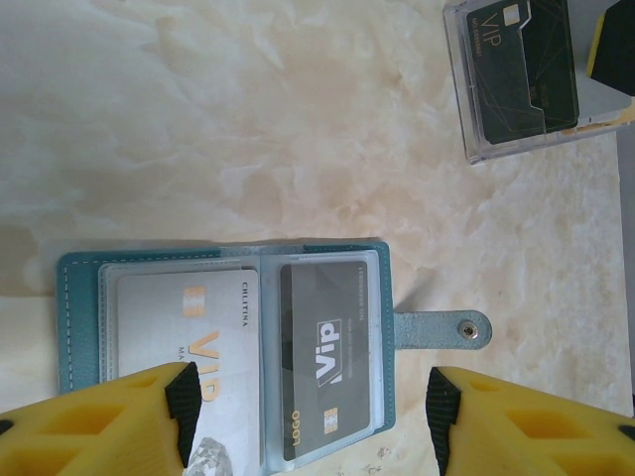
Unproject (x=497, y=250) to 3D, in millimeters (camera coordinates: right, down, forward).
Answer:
(142, 7, 296)

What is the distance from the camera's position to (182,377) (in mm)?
83

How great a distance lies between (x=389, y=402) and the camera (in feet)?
0.700

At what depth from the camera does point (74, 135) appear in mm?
135

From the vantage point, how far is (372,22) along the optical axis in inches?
8.73

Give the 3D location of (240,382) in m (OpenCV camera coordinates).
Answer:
(-0.028, 0.057, 0.157)

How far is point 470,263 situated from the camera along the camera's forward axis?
10.83 inches

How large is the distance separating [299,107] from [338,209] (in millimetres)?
55

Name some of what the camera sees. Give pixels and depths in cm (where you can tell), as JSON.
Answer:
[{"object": "pale marbled tabletop", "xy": [199, 119], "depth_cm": 16.2}, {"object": "whitish card", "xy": [189, 327], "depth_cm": 14.5}, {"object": "clear rectangular plastic box", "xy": [476, 148]}, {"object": "dark grey card", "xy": [322, 358], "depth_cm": 18.2}, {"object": "metal snap", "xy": [469, 330], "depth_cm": 21.6}]

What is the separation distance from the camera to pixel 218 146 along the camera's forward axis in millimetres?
167

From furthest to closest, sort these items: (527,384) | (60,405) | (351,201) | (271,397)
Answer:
(527,384) > (351,201) > (271,397) > (60,405)

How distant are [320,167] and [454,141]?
0.119 meters

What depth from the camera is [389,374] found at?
214 millimetres

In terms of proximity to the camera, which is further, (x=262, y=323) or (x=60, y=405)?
(x=262, y=323)

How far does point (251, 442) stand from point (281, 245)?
8.5 cm

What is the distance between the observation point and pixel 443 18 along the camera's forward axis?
0.857ft

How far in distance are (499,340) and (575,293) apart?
0.147 m

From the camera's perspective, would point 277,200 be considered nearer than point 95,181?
No
